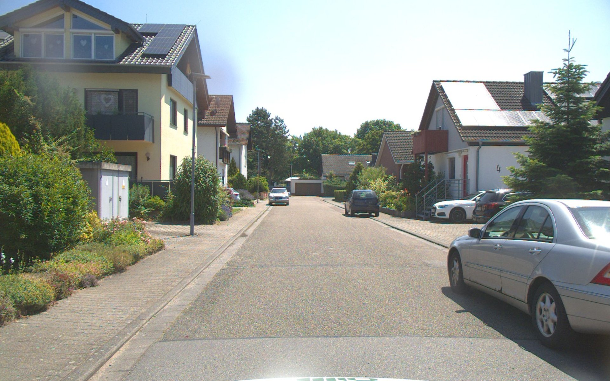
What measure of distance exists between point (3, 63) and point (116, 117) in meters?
5.55

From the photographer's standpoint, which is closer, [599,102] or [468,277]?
[468,277]

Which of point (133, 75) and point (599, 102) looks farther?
point (133, 75)

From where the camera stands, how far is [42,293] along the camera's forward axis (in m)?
6.16

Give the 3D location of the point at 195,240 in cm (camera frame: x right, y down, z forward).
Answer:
(-326, 144, 1456)

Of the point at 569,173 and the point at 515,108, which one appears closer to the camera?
the point at 569,173

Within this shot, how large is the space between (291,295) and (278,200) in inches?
1451

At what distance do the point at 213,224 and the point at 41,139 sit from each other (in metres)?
6.68

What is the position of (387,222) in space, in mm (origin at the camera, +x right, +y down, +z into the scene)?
(3481, 1502, 23142)

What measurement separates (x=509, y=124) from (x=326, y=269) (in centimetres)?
1914

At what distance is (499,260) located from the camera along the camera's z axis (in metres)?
6.42

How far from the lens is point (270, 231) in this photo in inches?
707

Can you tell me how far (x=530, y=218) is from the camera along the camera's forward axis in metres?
6.06

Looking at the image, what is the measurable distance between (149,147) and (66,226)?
50.7 feet

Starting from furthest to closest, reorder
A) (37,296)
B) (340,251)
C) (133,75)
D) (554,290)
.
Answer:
1. (133,75)
2. (340,251)
3. (37,296)
4. (554,290)

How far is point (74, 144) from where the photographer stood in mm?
17501

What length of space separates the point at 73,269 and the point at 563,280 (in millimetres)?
6593

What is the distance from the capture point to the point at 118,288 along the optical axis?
783 cm

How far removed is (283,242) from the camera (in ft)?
47.6

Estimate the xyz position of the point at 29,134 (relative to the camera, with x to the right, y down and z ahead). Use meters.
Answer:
(-8.83, -1.57, 16.14)

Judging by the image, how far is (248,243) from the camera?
1432 centimetres

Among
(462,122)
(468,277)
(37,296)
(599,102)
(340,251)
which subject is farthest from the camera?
(462,122)

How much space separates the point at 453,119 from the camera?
26.2 meters
